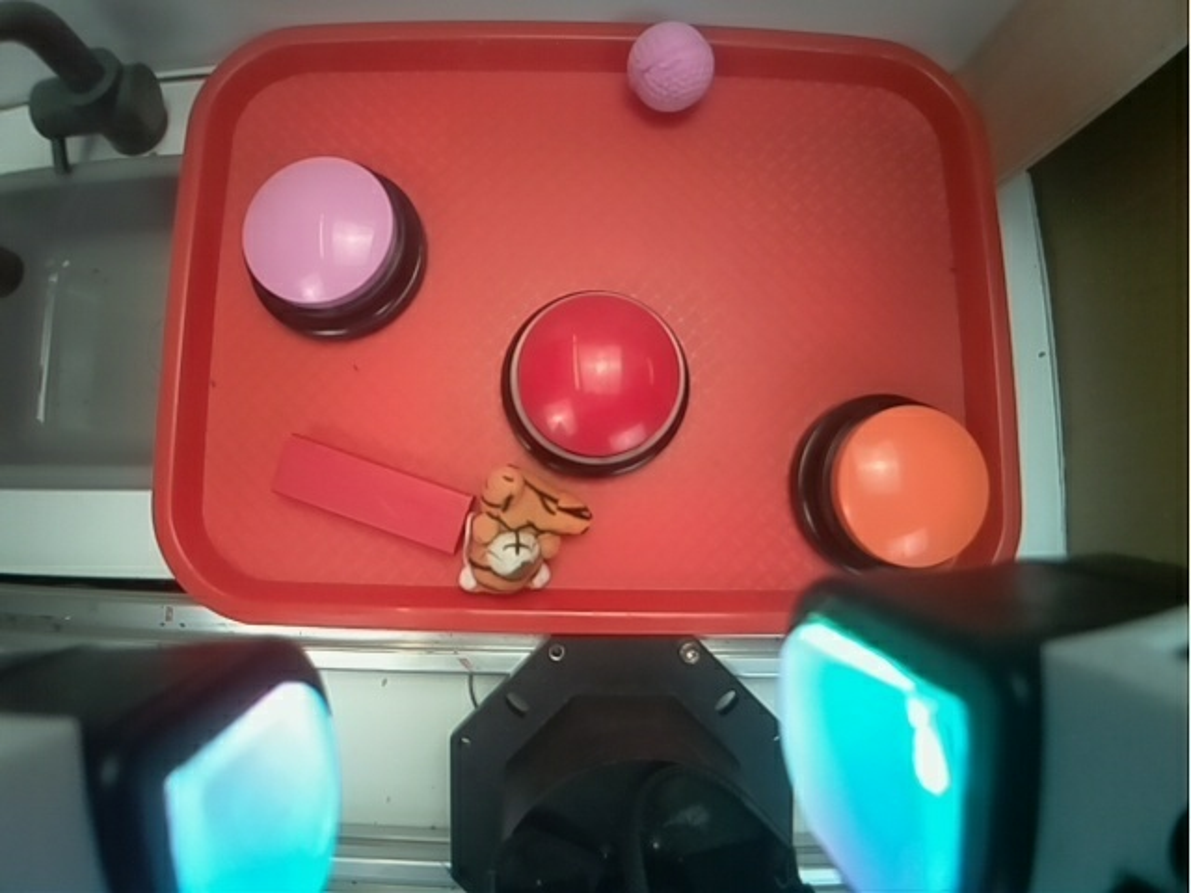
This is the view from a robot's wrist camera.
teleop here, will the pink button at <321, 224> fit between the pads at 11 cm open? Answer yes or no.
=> yes
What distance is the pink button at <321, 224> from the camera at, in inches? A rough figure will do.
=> 11 in
